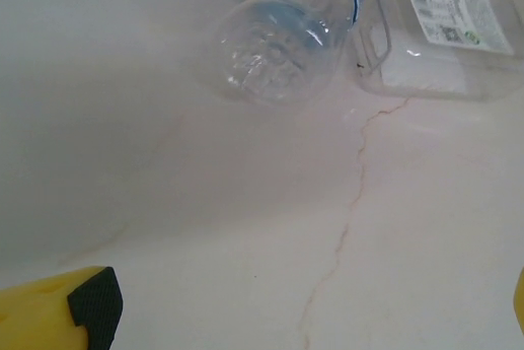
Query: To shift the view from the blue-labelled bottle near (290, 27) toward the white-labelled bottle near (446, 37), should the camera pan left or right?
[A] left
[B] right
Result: B
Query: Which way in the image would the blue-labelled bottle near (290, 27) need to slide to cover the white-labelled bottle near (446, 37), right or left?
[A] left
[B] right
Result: B
